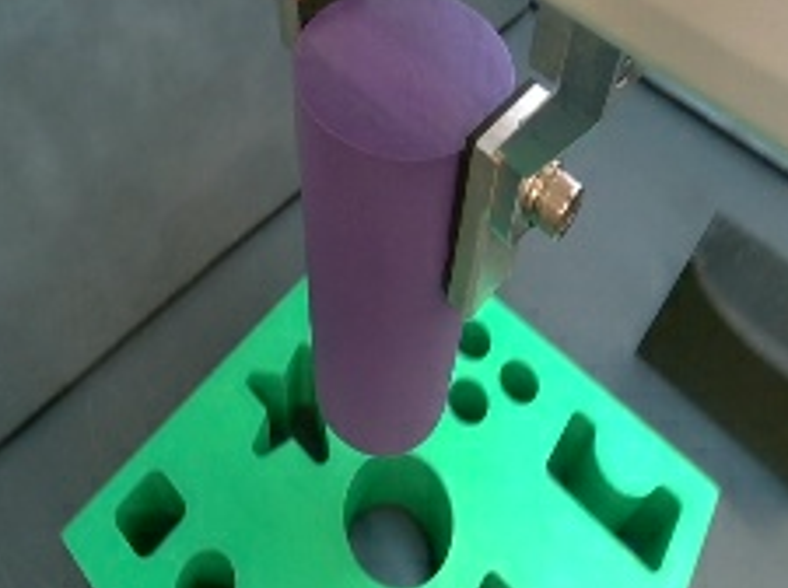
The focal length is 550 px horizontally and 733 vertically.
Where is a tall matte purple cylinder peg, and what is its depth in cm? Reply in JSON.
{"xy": [390, 82], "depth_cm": 12.0}
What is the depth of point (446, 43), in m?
0.126
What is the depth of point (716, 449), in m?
0.348
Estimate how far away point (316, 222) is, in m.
0.132
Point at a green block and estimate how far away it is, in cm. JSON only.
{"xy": [565, 537], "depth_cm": 26.3}
